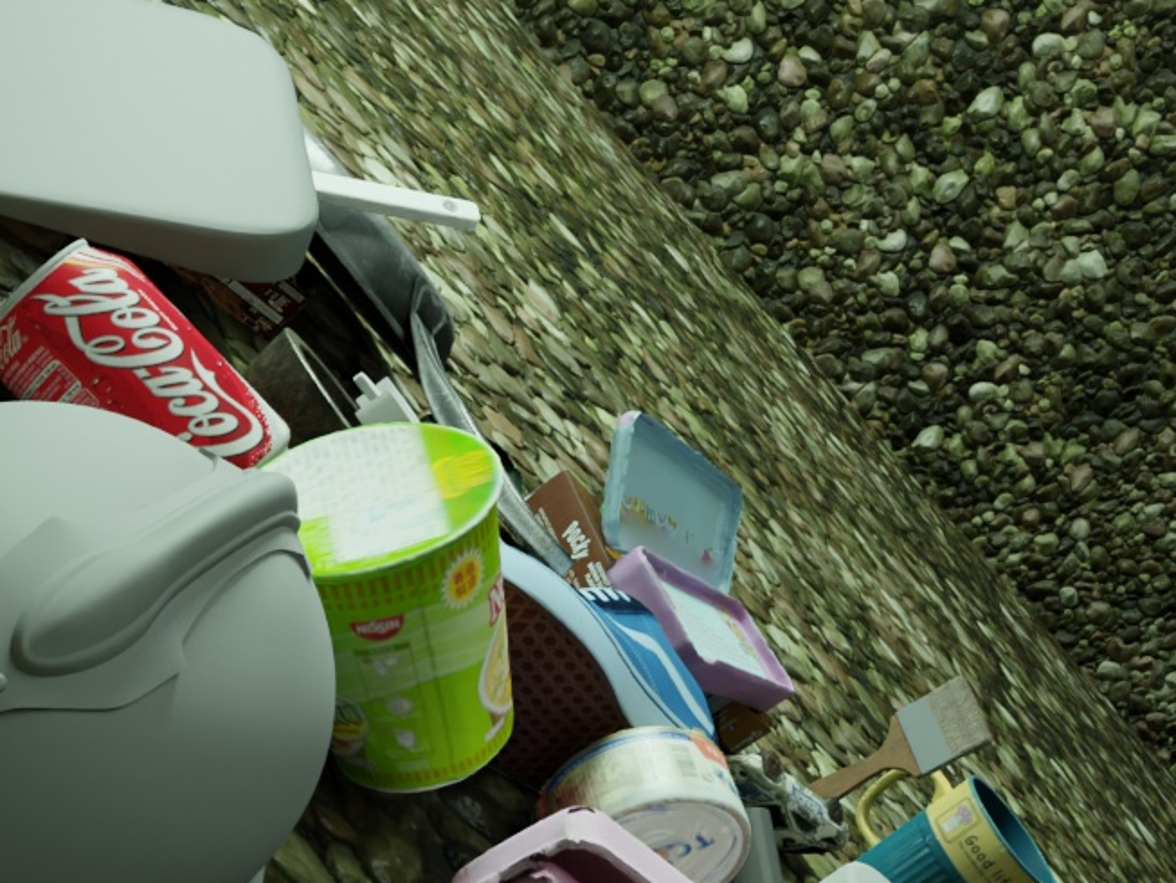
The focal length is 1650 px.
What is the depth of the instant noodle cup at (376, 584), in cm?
59.3
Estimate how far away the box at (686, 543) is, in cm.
92.9
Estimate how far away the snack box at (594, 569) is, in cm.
96.8
